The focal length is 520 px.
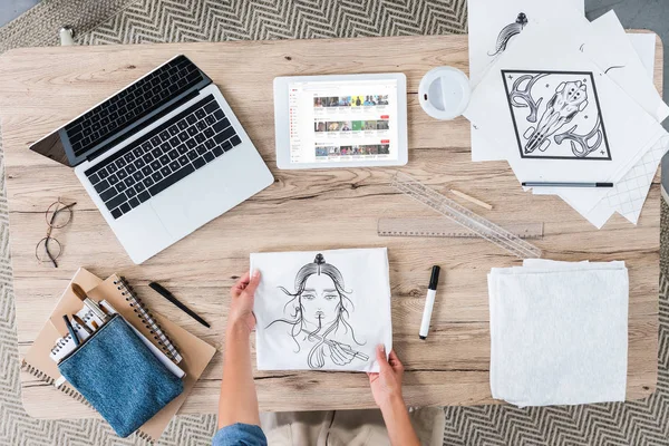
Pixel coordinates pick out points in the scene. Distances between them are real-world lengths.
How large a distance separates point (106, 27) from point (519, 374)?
4.50 feet

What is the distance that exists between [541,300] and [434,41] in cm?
51

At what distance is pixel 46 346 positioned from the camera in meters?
0.95

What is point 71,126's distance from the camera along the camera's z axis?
3.02 feet

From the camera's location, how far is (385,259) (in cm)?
95

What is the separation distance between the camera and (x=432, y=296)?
37.3 inches

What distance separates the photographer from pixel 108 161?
923mm

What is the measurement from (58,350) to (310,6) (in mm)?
1065

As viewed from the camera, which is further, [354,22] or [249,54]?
[354,22]

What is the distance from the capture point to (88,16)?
1448 millimetres

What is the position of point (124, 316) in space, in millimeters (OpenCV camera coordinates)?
(-390, 173, 961)

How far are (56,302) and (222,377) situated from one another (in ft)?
1.10

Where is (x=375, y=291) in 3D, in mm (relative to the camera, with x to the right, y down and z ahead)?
(74, 125, 948)

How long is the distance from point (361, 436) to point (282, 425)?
0.17 metres

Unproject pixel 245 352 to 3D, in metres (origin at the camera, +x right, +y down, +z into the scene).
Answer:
(-0.16, 0.23, 0.93)

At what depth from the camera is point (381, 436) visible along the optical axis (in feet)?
3.51

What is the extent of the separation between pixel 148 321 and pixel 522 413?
1088mm

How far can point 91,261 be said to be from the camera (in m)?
0.96

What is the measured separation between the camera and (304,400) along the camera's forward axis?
97cm

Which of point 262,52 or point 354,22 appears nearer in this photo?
point 262,52

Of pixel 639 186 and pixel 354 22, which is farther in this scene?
pixel 354 22
